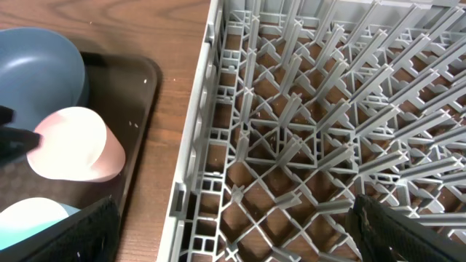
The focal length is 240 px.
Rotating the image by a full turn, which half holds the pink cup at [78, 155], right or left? left
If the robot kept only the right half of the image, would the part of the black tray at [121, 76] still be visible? no
